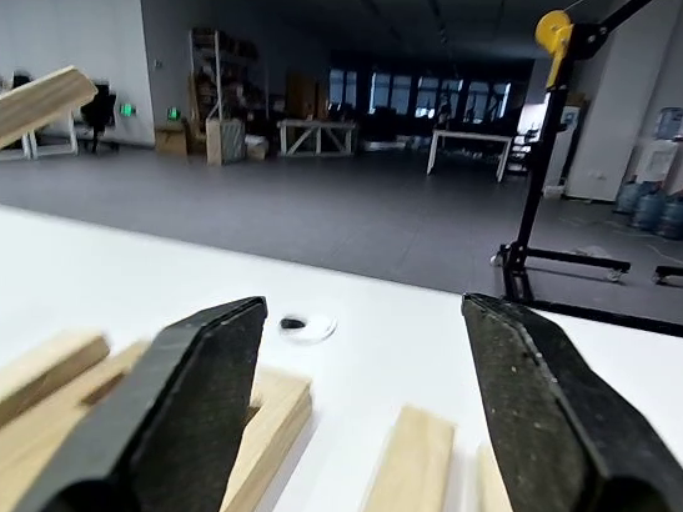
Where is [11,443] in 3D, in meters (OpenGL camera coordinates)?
(-0.171, -0.098, -0.195)

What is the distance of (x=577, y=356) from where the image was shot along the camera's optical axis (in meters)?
0.063

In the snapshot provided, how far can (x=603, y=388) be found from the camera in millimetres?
57

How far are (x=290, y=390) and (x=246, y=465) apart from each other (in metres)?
0.058

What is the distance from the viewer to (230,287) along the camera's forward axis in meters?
0.434

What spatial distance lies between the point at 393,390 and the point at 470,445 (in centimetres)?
6.6

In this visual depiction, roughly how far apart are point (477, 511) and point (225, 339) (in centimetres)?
19.6

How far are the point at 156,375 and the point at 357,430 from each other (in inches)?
8.35

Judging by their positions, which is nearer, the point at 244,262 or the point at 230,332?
the point at 230,332

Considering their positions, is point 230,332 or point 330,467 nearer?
point 230,332

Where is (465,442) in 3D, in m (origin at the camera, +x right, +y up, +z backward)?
(0.082, -0.124, -0.240)

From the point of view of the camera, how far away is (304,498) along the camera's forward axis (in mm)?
199

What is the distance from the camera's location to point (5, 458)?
18.5 cm

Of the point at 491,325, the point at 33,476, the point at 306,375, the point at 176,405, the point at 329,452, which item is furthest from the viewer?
the point at 306,375

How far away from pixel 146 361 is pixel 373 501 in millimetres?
158

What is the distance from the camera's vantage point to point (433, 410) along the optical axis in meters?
0.266

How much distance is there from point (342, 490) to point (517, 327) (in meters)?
0.182

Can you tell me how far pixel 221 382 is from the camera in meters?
0.075

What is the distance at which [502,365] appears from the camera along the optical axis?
74mm

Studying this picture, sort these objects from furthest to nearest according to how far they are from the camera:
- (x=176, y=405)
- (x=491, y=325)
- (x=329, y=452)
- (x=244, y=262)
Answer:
(x=244, y=262) → (x=329, y=452) → (x=491, y=325) → (x=176, y=405)

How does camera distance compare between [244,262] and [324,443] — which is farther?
[244,262]

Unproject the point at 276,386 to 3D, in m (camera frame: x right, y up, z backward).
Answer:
(-0.043, -0.086, -0.244)

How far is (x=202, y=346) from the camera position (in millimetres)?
69
